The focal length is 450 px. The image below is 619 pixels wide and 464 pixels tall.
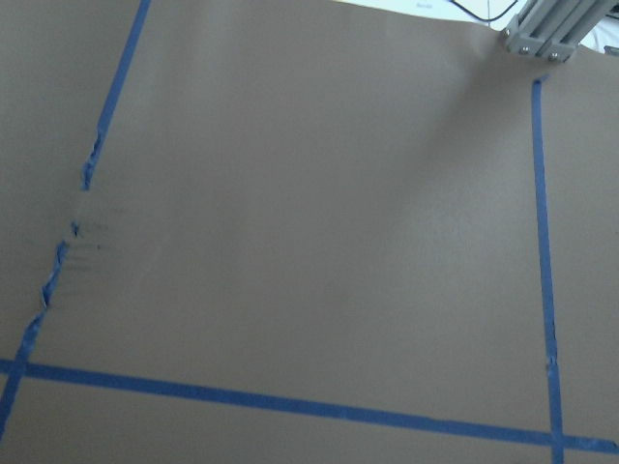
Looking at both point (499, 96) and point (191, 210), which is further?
point (499, 96)

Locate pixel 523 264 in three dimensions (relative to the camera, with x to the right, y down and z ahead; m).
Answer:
(0.151, 0.021, 0.318)

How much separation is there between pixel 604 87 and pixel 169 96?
0.352 m

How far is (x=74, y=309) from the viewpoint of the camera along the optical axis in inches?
10.56

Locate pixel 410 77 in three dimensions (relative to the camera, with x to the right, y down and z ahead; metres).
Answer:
(0.079, -0.124, 0.355)

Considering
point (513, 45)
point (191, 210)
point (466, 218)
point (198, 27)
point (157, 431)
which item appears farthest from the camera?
point (513, 45)

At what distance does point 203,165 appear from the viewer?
0.306 metres

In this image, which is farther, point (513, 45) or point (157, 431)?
point (513, 45)

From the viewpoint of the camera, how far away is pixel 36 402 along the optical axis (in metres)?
0.257

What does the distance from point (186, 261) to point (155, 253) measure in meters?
0.019

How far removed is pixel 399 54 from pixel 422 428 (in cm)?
27.9

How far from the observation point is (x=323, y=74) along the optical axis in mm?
349

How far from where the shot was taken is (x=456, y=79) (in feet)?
1.180

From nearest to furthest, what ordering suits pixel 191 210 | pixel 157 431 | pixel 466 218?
1. pixel 157 431
2. pixel 191 210
3. pixel 466 218

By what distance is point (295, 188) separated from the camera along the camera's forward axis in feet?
1.016

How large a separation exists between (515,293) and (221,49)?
0.279 meters

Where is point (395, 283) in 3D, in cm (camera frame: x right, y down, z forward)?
(5.6, 3.3, 29.8)

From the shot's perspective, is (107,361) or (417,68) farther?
(417,68)

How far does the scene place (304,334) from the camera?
0.918 ft

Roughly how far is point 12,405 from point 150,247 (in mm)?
117

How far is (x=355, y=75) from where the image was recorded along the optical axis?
35.2 cm

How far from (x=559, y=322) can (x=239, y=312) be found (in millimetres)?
220

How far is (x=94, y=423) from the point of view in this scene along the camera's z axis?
0.255 meters
